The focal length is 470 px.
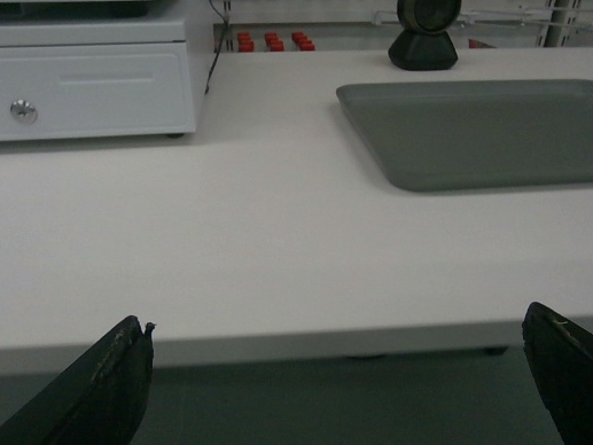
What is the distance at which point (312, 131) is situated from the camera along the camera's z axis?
505 millimetres

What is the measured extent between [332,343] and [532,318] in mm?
159

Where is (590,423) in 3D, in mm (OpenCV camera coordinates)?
(52, 36, 82)

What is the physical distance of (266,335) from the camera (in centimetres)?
24.4

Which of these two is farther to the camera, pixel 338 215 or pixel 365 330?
pixel 338 215

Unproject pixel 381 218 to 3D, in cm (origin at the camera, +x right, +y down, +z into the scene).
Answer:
(6.2, -0.3, 34.4)

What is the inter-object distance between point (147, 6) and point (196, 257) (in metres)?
0.329

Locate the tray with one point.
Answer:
(512,131)

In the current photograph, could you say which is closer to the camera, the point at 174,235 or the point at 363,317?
the point at 363,317

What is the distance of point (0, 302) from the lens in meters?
0.262

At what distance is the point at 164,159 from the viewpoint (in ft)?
1.426

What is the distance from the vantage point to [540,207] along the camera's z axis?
1.186 ft

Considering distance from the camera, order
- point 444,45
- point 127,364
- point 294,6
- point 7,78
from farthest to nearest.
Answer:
point 294,6, point 444,45, point 7,78, point 127,364

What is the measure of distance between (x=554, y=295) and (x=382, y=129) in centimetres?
27.5

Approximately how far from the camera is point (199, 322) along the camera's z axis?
249mm

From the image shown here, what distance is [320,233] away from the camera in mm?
327

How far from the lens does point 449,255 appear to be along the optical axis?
1.004ft

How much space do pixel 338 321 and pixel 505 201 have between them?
197 millimetres

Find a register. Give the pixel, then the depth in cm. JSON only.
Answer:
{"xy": [52, 76], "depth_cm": 40.8}
